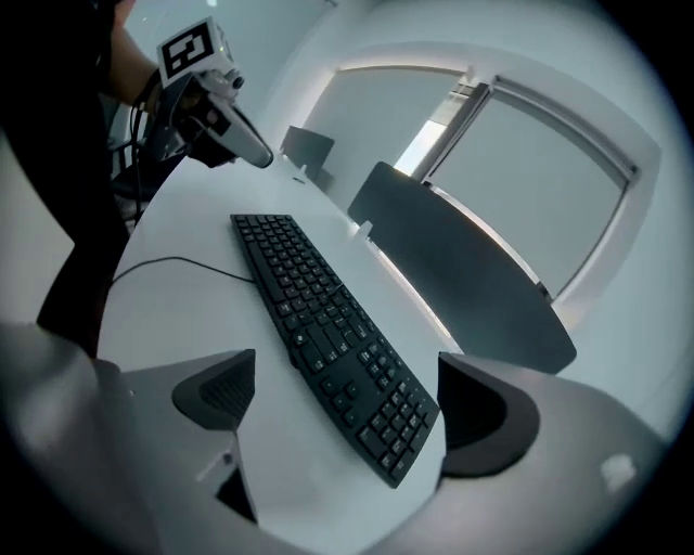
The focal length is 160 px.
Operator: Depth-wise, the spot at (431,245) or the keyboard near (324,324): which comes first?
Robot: The keyboard near (324,324)
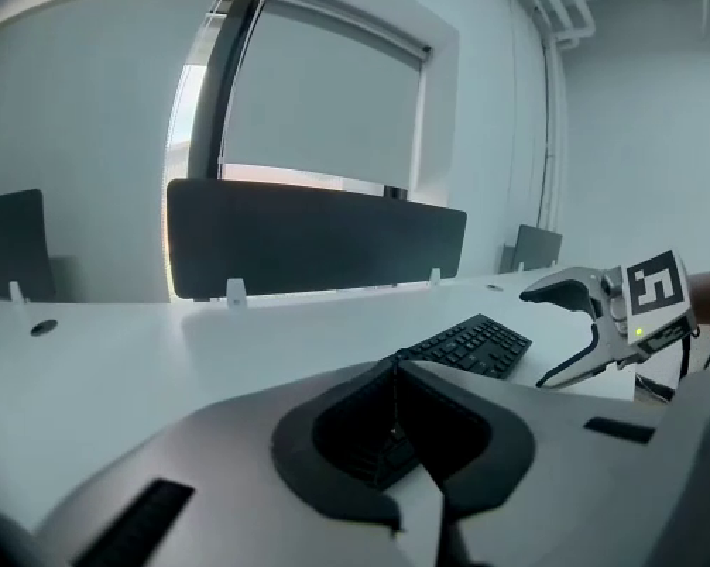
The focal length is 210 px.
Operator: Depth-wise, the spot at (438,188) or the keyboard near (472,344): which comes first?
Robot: The keyboard near (472,344)
